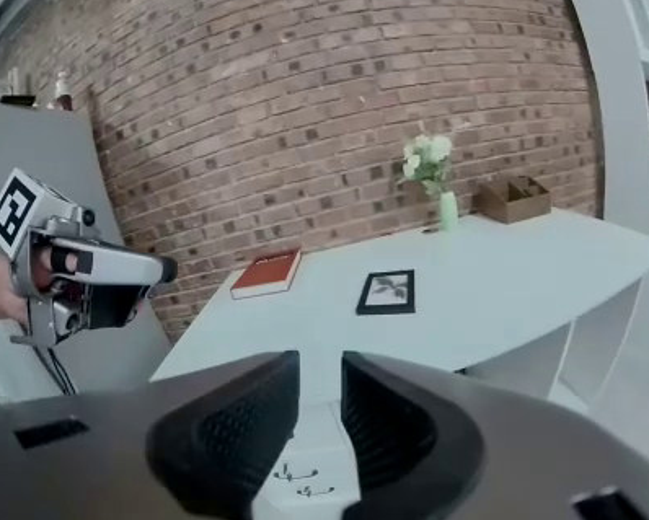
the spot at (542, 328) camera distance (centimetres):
31
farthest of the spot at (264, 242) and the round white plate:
Round white plate not visible.
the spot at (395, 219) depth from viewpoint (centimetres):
86
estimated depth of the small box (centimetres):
71
